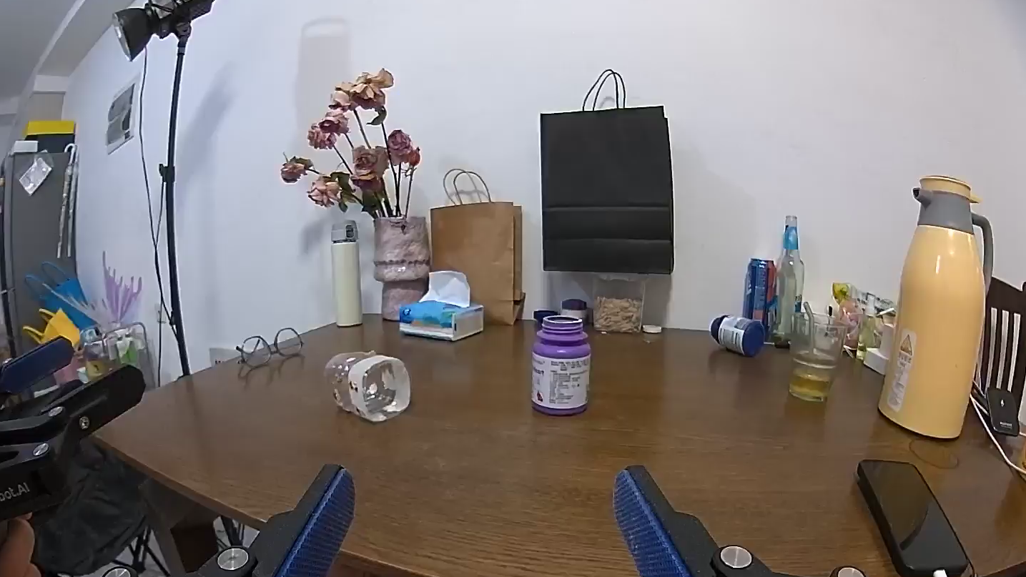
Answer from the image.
If the image were flipped left-to-right, on which side of the purple pill bottle at (560, 354) would the cup be, right or left?
[A] right [B] left
=> [B]
To push the cup off the nearer of the photo's left and right edges, which side of it do I poke, right or left?
[A] left [B] right
=> [A]
